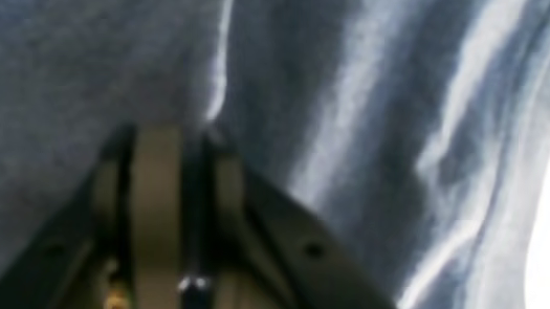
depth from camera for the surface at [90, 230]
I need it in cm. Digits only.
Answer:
8.4
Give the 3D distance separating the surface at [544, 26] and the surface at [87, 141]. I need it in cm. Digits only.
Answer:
10.3
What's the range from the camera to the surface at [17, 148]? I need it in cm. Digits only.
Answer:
11.2
